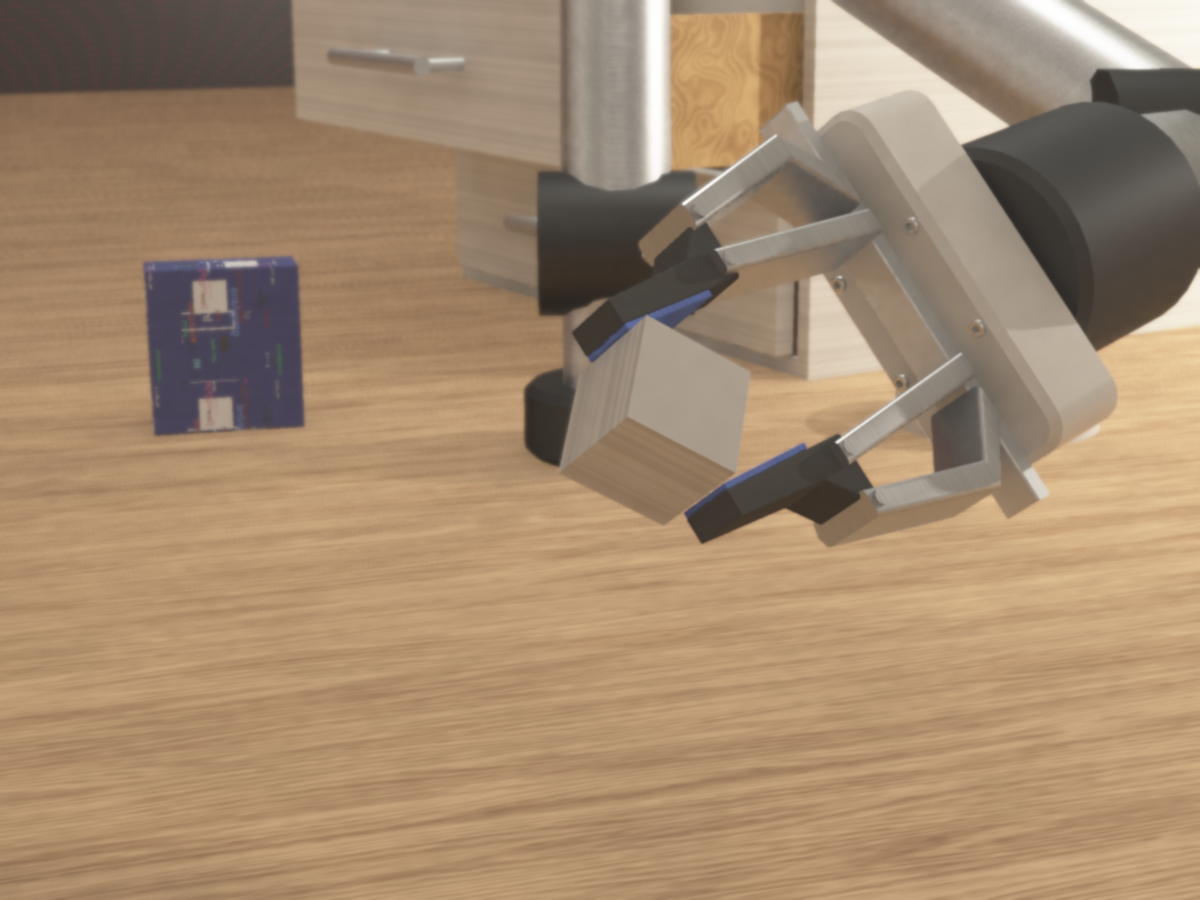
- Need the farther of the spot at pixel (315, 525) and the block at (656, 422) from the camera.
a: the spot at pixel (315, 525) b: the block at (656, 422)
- a
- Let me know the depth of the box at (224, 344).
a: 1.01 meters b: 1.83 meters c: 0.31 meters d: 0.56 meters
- a
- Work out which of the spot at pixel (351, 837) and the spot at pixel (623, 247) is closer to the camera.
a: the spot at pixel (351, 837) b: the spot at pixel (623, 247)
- a
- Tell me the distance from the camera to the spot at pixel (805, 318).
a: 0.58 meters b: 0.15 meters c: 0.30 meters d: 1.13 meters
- d
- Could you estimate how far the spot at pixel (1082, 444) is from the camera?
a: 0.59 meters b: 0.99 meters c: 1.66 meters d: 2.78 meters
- b
